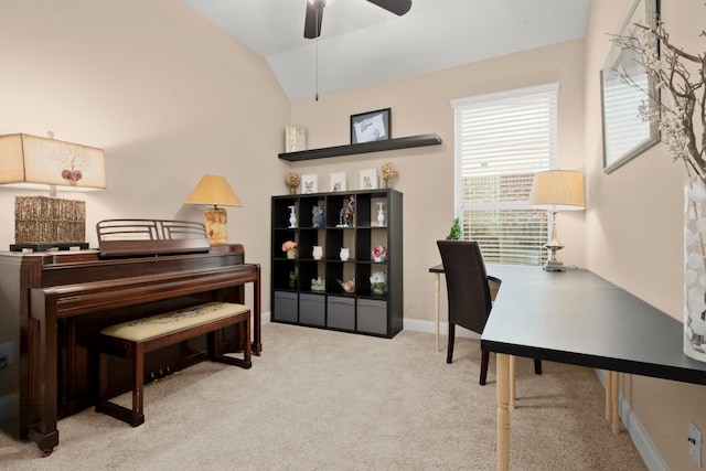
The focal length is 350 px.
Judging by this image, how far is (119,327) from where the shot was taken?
6.60ft

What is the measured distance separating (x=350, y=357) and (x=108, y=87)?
8.84ft

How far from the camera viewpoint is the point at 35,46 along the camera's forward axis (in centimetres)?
212

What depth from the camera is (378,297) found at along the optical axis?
343cm

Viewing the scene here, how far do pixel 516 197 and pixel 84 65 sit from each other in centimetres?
354

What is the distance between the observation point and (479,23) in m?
3.10

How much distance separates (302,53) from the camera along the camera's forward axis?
3.79 metres

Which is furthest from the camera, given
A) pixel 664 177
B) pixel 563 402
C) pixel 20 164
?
pixel 563 402

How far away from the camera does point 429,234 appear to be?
3.58m

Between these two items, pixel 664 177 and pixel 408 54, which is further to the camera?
pixel 408 54

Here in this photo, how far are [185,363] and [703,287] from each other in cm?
284

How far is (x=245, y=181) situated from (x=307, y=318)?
159cm

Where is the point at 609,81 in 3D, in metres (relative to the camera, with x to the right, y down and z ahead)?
(1.52, -0.91, 2.06)

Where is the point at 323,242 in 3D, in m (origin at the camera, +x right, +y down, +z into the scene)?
(-0.34, 0.08, 4.06)

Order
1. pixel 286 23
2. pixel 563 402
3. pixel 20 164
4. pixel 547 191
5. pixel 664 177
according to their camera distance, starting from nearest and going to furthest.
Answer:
pixel 664 177, pixel 20 164, pixel 563 402, pixel 547 191, pixel 286 23

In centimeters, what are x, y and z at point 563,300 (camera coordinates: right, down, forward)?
(91, 28, 152)

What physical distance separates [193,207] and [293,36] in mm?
2009

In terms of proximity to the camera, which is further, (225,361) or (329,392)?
(225,361)

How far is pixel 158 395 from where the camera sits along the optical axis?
2174 millimetres

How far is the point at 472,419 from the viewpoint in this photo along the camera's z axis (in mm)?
1889

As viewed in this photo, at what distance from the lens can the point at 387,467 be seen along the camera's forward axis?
4.95 ft

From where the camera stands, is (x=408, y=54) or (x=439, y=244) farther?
(x=408, y=54)

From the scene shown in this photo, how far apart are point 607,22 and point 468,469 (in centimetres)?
268
